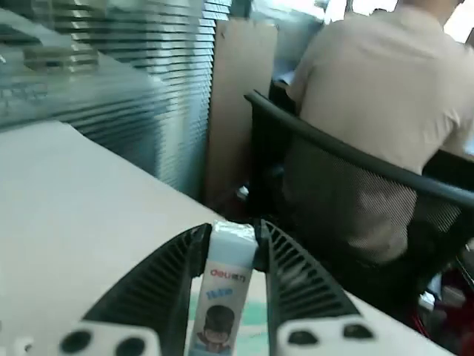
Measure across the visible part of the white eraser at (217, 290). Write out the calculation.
Physical size ≈ 1.8 cm
Endpoints: (200, 287), (246, 295)
Apparent size = √((246 - 200)² + (295 - 287)²) = 47 px
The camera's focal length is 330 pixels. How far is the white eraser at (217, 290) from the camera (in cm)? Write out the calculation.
Depth = focal length × physical size / apparent size = 330 × 1.8 / 47 = 12.6 cm
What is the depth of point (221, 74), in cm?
117.5
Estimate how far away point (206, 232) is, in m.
0.129
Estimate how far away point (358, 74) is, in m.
0.751
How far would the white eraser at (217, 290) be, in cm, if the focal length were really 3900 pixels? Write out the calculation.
Depth = focal length × physical size / apparent size = 3900 × 1.8 / 47 = 149.4 cm
